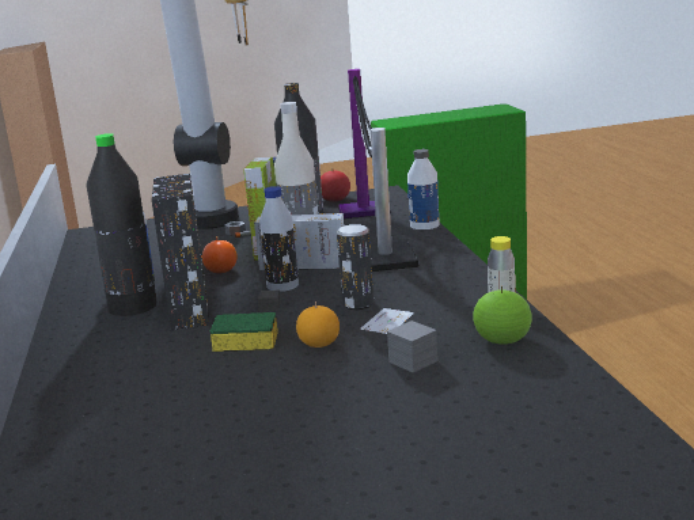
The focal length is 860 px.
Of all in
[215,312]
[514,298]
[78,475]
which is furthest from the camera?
[215,312]

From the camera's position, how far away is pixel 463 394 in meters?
1.150

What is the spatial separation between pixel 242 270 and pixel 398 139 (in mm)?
1415

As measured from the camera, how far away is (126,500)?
968 millimetres

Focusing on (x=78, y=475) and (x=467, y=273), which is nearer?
(x=78, y=475)

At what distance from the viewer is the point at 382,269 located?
159.3 cm

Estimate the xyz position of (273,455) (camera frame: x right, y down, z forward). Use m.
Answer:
(-0.088, 0.236, 1.038)

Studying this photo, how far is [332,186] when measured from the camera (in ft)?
6.574

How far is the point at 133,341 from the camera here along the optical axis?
4.511ft

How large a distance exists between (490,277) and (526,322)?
156 millimetres

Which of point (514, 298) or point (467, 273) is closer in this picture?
point (514, 298)

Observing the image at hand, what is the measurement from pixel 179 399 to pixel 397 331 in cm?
31.9

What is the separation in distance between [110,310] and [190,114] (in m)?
0.545

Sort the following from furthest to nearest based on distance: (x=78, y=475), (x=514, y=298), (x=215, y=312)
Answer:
(x=215, y=312), (x=514, y=298), (x=78, y=475)

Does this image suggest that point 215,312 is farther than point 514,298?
Yes

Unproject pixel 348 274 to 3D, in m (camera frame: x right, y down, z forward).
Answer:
(0.002, 0.024, 1.411)

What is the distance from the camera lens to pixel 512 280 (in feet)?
4.557

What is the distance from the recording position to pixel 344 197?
2031mm

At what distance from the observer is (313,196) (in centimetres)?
165.7

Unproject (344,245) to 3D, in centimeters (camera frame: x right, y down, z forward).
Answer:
(-0.4, -2.4, 139.6)

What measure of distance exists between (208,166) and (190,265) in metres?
0.565

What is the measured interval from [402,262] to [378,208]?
110mm

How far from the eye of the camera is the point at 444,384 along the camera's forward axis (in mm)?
1177
